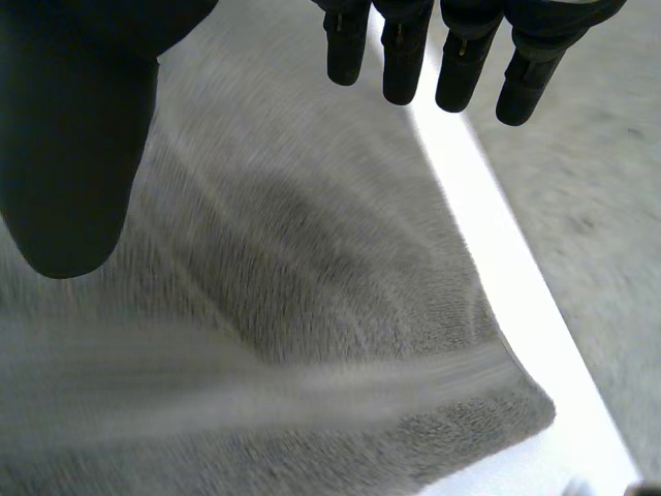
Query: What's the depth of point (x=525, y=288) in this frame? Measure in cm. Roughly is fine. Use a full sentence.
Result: In camera coordinates, point (x=525, y=288) has a depth of 47 cm.
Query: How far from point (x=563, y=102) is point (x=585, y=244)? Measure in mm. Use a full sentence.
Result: A string stretched from point (x=585, y=244) to point (x=563, y=102) would measure 191 mm.
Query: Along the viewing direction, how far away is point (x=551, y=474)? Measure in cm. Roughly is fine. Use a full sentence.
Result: The range from the camera to point (x=551, y=474) is 32 cm.
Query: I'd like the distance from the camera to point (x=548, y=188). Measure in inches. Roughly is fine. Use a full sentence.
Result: Point (x=548, y=188) is at a depth of 22 in.
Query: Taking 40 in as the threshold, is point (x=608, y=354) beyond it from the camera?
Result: No.
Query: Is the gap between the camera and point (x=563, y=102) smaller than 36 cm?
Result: No.
